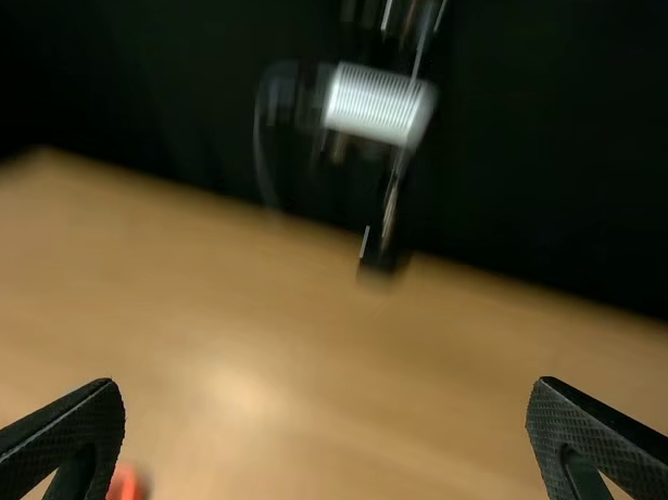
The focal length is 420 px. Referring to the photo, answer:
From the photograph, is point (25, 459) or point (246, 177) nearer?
point (25, 459)

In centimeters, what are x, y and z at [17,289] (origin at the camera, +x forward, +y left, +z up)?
(54.1, 41.9, -5.2)

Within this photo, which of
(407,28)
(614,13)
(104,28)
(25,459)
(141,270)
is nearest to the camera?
(25,459)

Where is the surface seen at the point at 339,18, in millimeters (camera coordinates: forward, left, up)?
(479, -6, 265)

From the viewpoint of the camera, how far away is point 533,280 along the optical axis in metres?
0.657

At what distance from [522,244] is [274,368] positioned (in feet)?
1.311

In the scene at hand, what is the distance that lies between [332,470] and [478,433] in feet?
0.483

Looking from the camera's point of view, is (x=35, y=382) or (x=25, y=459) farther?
(x=35, y=382)

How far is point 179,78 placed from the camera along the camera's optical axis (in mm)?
614

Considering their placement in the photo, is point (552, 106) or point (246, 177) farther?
point (246, 177)

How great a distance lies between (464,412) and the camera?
0.430 meters

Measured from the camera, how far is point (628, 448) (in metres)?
0.065

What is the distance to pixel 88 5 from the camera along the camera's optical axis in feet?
1.889

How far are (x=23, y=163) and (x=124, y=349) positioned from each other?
46.8 cm

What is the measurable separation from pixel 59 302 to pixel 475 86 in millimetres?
578

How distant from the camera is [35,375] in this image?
0.462 m

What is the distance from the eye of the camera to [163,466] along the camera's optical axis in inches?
15.73

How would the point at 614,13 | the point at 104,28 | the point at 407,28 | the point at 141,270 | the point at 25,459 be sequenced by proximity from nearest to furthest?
the point at 25,459
the point at 614,13
the point at 407,28
the point at 141,270
the point at 104,28

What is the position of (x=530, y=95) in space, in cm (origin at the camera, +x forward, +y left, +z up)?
(47.3, -21.9, 17.2)

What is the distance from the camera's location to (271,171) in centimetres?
68.3

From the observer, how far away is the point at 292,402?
439 mm

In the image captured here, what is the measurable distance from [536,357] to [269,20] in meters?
0.501

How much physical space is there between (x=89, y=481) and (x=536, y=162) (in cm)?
55.5
